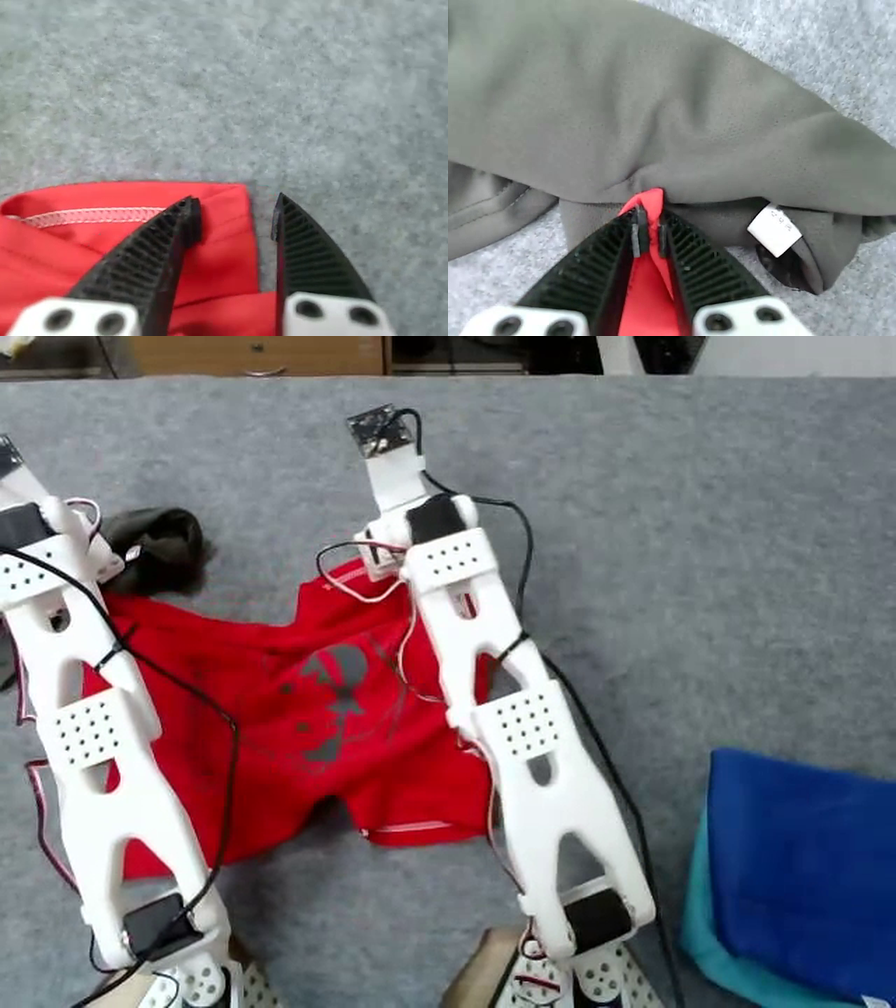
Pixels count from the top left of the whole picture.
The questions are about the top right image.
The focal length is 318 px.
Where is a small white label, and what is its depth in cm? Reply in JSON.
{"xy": [773, 229], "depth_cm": 13.4}
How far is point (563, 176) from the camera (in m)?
0.136
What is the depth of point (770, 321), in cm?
7.6
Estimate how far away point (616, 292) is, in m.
0.097
